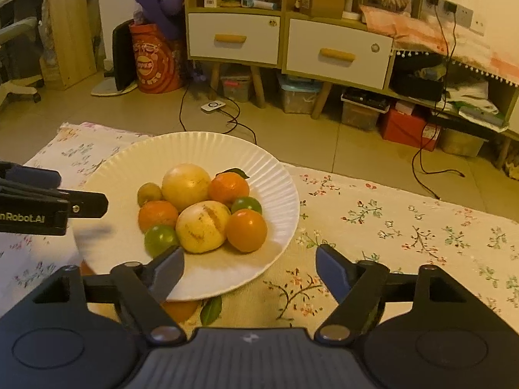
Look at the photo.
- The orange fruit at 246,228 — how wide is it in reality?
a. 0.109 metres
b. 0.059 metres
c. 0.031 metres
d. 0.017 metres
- c.
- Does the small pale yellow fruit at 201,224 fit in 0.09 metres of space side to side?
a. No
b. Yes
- b.
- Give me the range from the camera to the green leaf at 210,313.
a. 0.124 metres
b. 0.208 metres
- b.
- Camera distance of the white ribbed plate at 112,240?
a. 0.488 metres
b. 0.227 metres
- b.
